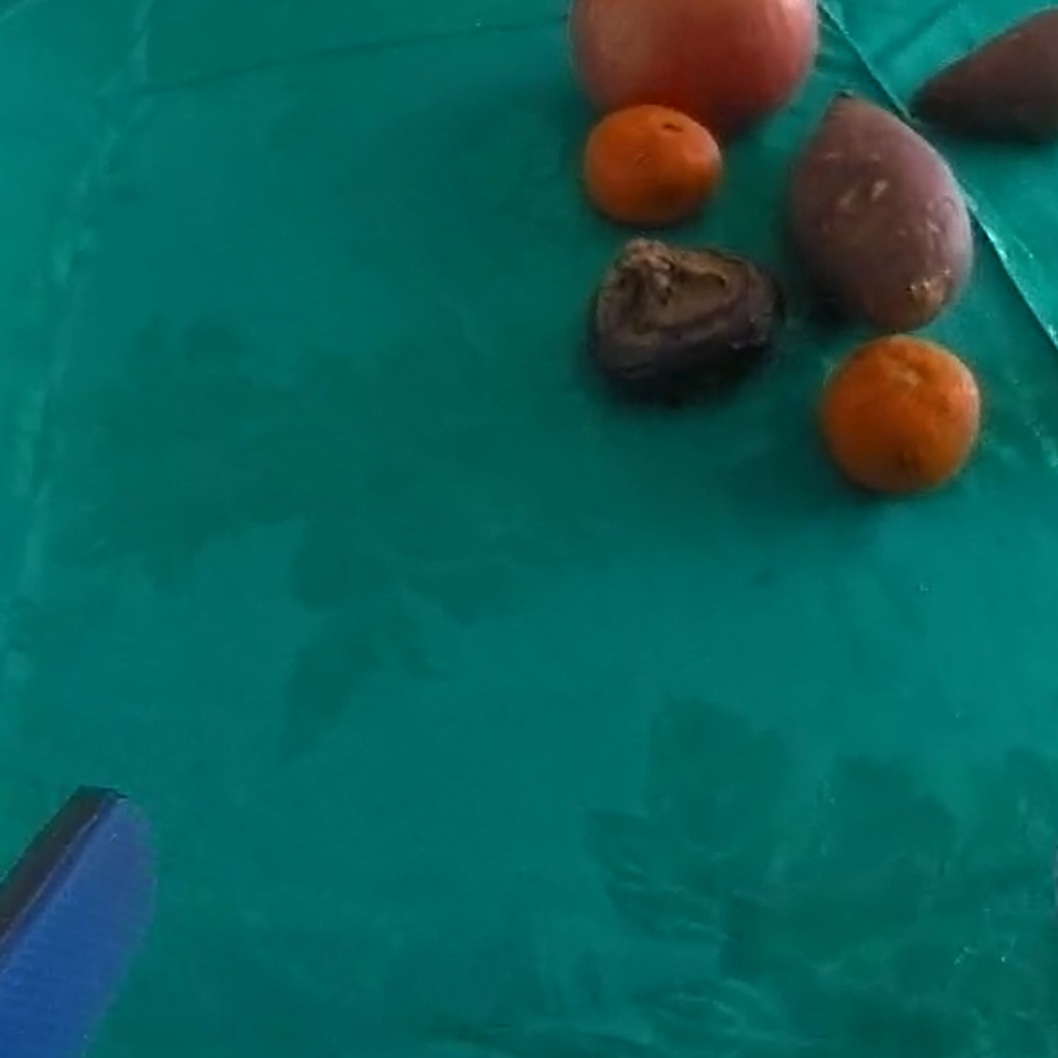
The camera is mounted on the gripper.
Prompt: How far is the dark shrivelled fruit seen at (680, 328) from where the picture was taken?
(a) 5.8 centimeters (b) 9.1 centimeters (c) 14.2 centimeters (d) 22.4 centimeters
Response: d

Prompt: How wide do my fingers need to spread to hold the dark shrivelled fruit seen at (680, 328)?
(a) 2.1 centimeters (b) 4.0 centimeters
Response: b

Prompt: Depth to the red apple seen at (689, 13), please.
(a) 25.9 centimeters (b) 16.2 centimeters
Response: a

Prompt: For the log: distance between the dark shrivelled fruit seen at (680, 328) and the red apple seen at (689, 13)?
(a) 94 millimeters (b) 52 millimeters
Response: a

